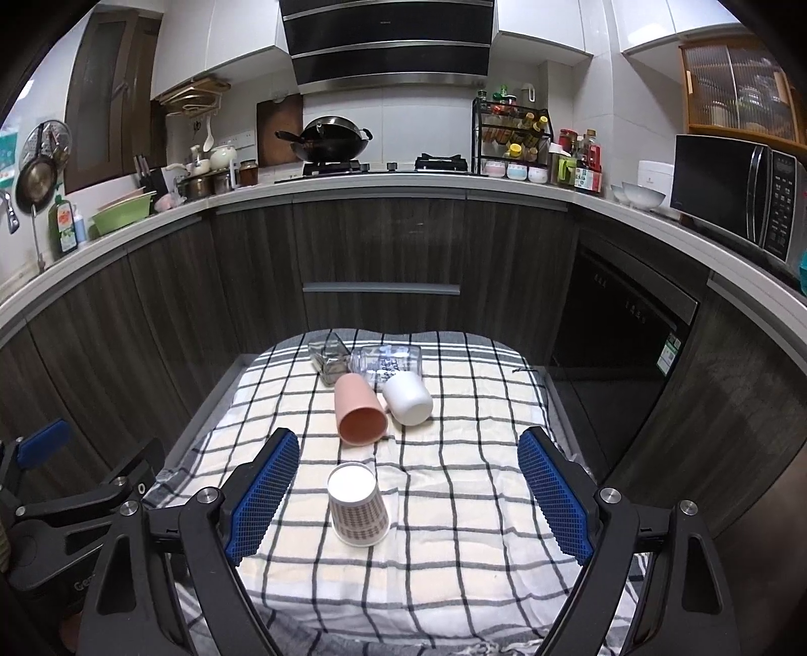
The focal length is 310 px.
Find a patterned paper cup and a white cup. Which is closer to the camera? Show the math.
Patterned paper cup: at (356, 504), depth: about 27.3 cm
White cup: at (408, 399), depth: about 45.6 cm
Compare the depths: 27.3 < 45.6
Closer to the camera: patterned paper cup
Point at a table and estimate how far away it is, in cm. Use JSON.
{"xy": [277, 403], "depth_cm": 51.4}
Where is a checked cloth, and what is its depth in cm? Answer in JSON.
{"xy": [454, 504], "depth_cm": 36.1}
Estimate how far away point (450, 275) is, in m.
1.068
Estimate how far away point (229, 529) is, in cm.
6.1
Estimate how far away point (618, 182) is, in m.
0.811
